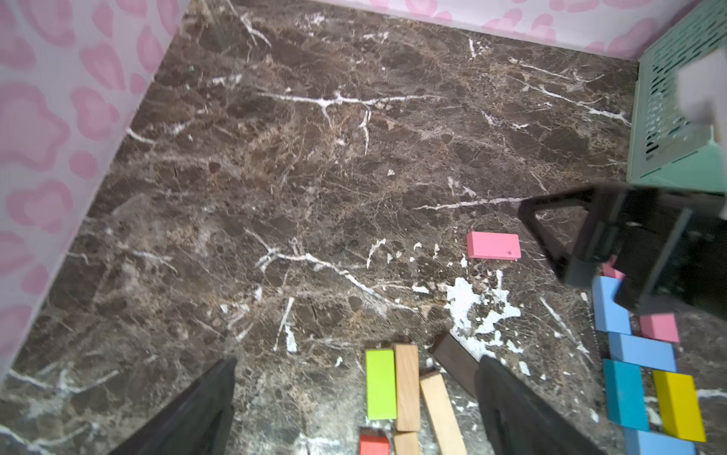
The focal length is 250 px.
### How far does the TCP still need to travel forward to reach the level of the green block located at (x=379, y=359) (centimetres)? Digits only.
12.1

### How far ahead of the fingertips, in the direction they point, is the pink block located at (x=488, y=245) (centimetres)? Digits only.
20.9

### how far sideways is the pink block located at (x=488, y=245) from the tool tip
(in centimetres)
16.5 right

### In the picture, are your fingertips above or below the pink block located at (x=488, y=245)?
below

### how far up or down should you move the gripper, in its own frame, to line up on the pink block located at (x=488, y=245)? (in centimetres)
7.4 down

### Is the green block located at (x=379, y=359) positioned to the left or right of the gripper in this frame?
right

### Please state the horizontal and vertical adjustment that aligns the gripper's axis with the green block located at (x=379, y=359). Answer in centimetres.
2.6 right; 15.4 down

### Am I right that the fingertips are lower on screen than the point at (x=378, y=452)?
no

